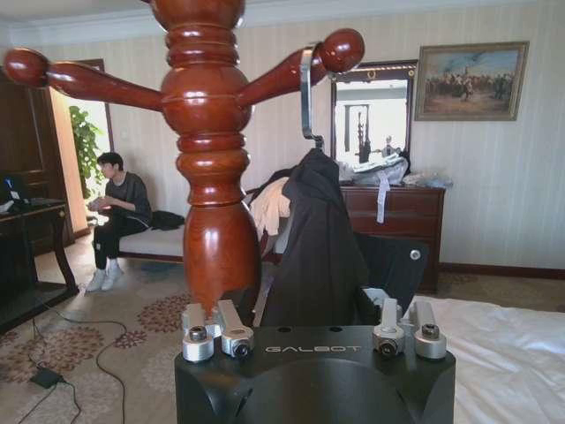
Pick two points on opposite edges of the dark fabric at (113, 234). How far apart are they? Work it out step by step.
Real size ≈ 44.5 cm
Edge pixels: (94, 253), (130, 218)
Size in pixels = √((130 - 94)² + (253 - 218)²) = 50 px
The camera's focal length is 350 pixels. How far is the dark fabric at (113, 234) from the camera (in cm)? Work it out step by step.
Distance = focal length × real size / size in pixels = 350 × 44.5 / 50 = 311.5 cm
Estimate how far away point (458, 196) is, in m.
3.172
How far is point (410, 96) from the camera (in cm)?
302.2
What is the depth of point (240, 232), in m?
0.346
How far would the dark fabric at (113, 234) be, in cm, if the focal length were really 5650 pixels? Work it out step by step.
Distance = focal length × real size / size in pixels = 5650 × 44.5 / 50 = 5028.5 cm
